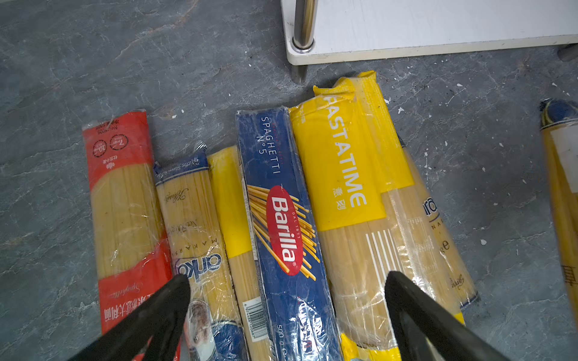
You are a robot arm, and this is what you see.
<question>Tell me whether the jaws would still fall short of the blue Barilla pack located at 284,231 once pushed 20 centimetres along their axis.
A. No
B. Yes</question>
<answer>A. No</answer>
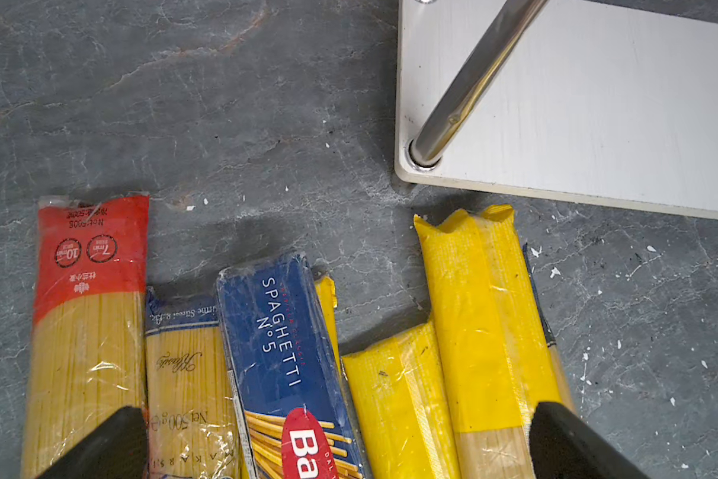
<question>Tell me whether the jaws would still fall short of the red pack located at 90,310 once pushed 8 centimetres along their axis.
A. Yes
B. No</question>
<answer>A. Yes</answer>
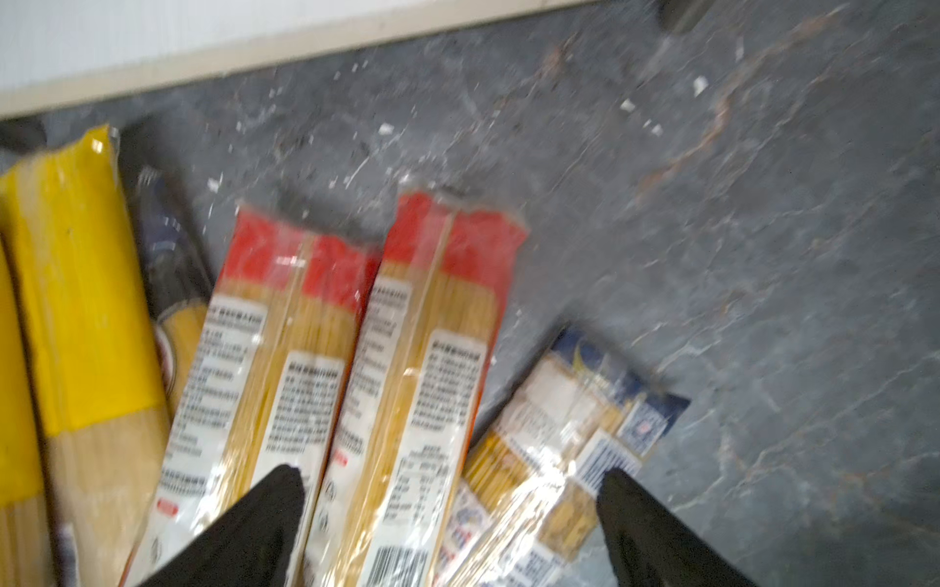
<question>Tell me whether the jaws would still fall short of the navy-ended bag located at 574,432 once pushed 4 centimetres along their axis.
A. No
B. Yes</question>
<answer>B. Yes</answer>
